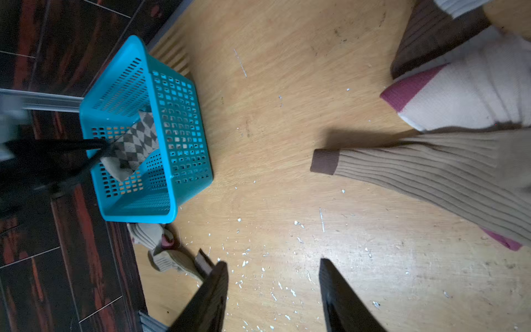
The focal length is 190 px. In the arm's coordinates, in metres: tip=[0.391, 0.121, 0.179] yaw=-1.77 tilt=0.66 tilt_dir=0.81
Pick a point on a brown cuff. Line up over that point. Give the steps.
Brown cuff: at (325, 159)
Spot straight below the gripper: (342, 192)
Offset right in the picture ≈ -0.013 m
Offset up in the picture ≈ 0.041 m
Picture right, in the arm's axes = (cos(yaw), sin(yaw)) = (cos(-1.77), sin(-1.77)) = (-0.198, -0.980)
Picture up, in the arm's axes = (-sin(yaw), cos(yaw)) = (0.980, -0.198)
Move = offset right × picture right + offset up × picture up = -0.013 × (-0.198, -0.980) + 0.041 × (0.980, -0.198) = (0.043, 0.005) m
New position = tip + move = (0.391, 0.121) + (0.043, 0.005) = (0.434, 0.126) m
Length of the move = √(0.043² + 0.005²) = 0.043 m
Lined up before the move (within 0.02 m)? 0.043 ≥ 0.02, so no
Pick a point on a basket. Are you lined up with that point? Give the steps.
Basket: at (137, 83)
Spot straight below the gripper: (342, 192)
Offset right in the picture ≈ -0.377 m
Offset up in the picture ≈ 0.162 m
Picture right, in the arm's axes = (cos(yaw), sin(yaw)) = (cos(-1.77), sin(-1.77)) = (-0.198, -0.980)
Picture up, in the arm's axes = (-sin(yaw), cos(yaw)) = (0.980, -0.198)
Move = offset right × picture right + offset up × picture up = -0.377 × (-0.198, -0.980) + 0.162 × (0.980, -0.198) = (0.233, 0.337) m
New position = tip + move = (0.391, 0.121) + (0.233, 0.337) = (0.624, 0.458) m
Length of the move = √(0.233² + 0.337²) = 0.410 m
Lined up (within 0.02 m)? 0.410 ≥ 0.02, so no
